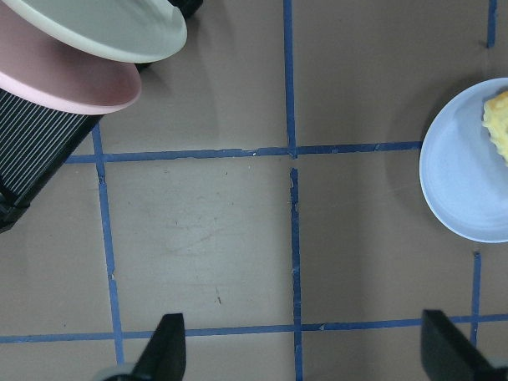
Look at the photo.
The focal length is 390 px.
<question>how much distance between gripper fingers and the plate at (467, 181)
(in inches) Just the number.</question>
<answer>16.2</answer>
